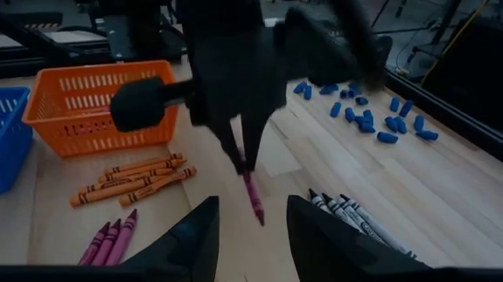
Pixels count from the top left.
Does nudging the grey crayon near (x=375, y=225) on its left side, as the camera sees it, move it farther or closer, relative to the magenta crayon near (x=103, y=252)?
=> farther
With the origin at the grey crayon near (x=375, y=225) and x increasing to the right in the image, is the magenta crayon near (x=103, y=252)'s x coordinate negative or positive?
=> negative
